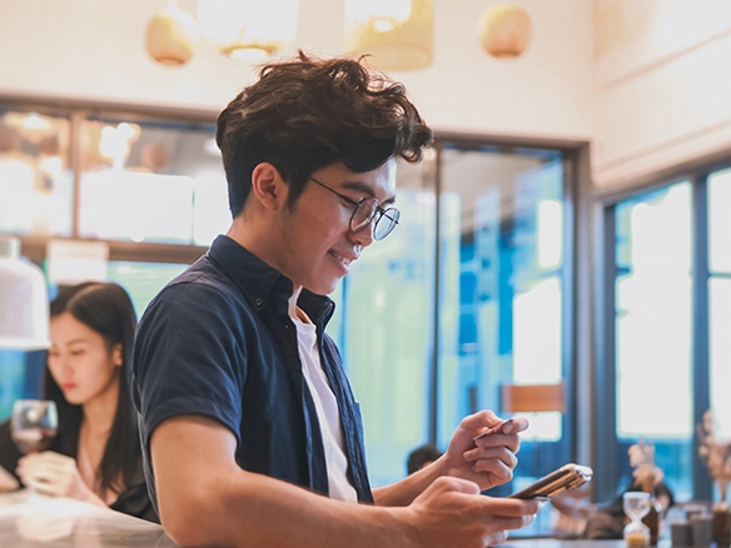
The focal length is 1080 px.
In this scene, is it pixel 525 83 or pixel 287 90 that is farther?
pixel 525 83

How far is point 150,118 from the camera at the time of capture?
4.88m

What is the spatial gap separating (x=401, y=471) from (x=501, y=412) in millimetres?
545

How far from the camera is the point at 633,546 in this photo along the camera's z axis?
3.33 metres

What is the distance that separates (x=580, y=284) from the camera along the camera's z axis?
5.39 meters

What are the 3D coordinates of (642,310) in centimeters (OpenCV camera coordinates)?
(132, 18, 513)

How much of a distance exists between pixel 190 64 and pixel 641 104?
6.76ft

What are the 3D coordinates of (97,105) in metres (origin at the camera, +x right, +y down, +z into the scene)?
(-1.18, -0.74, 4.80)

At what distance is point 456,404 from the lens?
519 centimetres

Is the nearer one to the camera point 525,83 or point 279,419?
point 279,419

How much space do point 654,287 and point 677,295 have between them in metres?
0.21

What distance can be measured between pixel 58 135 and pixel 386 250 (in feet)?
5.17

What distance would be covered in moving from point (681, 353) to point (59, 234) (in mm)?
2788

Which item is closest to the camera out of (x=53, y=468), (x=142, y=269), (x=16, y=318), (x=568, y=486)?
(x=16, y=318)

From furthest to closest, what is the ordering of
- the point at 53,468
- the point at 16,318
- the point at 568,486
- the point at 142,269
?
the point at 142,269
the point at 53,468
the point at 568,486
the point at 16,318

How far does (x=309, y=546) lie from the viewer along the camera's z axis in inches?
40.6

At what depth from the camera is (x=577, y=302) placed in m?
5.40

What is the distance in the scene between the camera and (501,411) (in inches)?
200

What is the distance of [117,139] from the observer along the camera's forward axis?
487 cm

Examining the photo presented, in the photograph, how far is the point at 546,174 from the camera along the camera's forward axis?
215 inches

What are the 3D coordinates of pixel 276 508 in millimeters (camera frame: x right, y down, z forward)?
(-83, 219, 1014)

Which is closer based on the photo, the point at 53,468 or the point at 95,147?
the point at 53,468

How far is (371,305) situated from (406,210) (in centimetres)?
51
